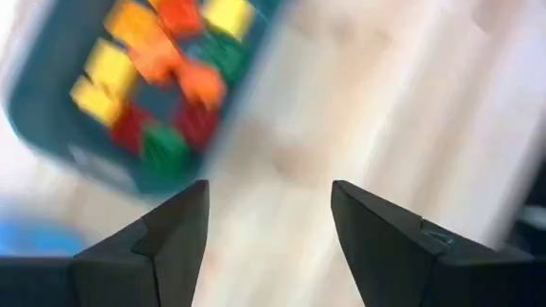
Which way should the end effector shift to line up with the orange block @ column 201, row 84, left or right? Left.
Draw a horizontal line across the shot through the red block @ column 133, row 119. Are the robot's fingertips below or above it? Below.
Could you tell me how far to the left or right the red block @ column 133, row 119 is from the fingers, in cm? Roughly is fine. 10 centimeters left.
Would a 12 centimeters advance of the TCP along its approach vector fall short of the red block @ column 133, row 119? Yes.
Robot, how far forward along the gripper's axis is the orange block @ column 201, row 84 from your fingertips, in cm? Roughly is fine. Roughly 15 centimeters.
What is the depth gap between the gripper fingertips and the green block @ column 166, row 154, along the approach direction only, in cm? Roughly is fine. Roughly 14 centimeters.
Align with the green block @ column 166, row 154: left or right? Left.
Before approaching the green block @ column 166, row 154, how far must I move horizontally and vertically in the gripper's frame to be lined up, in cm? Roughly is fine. 7 centimeters left, 4 centimeters down.
